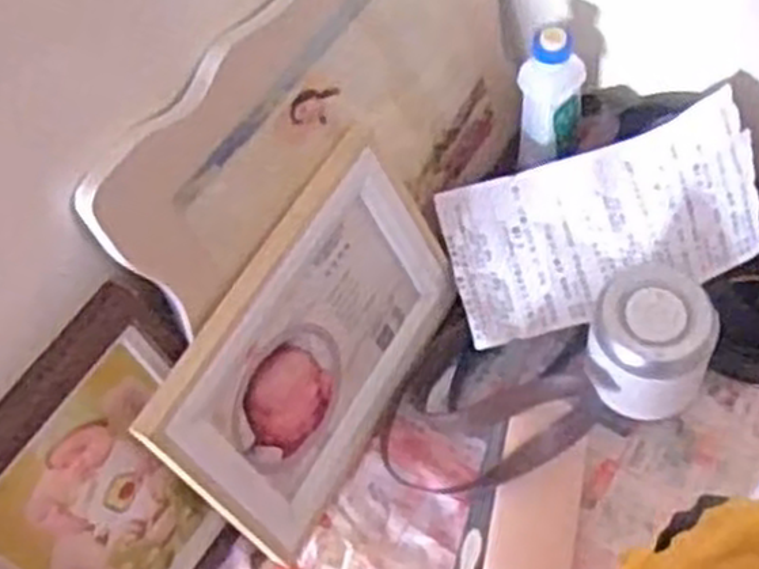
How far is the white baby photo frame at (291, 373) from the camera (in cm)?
62.0
